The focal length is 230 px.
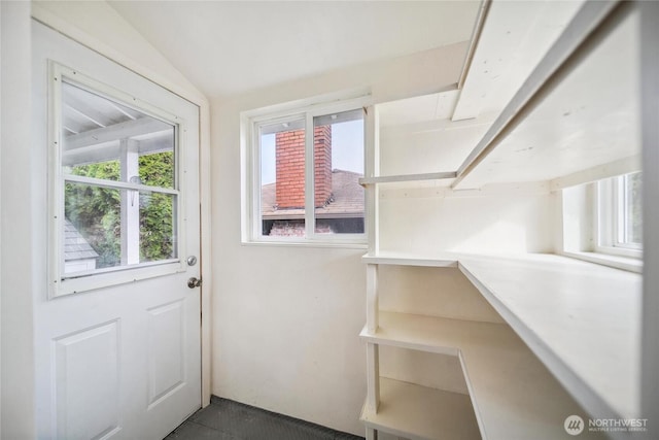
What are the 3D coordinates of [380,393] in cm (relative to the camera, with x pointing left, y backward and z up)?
(-25, -116, -86)

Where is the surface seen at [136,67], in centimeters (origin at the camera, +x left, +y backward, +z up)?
(105, -128, 83)

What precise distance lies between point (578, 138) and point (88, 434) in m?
2.12

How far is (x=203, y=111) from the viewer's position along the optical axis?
5.40 feet

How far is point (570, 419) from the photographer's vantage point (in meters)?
0.55

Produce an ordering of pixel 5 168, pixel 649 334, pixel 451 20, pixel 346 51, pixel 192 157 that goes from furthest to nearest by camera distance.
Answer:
pixel 192 157 → pixel 346 51 → pixel 451 20 → pixel 5 168 → pixel 649 334

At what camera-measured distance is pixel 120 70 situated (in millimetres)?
1229

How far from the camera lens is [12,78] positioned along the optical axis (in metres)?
0.79

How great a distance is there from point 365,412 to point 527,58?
1.38 m

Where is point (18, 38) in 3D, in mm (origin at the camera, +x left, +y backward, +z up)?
(1061, -798, 617)

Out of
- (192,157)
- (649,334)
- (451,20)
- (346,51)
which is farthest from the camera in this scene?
(192,157)

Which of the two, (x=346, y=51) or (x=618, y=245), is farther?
(x=346, y=51)

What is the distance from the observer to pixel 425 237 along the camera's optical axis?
1204 millimetres

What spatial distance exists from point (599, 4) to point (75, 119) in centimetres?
169

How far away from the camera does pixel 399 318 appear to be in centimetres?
116

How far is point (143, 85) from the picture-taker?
133 centimetres

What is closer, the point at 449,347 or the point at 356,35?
the point at 449,347

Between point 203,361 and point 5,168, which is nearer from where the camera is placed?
point 5,168

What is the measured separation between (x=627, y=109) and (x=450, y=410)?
1201 mm

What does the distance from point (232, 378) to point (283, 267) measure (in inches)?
35.7

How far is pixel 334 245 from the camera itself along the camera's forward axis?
138cm

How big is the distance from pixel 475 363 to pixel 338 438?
1030 mm

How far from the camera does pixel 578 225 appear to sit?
94cm
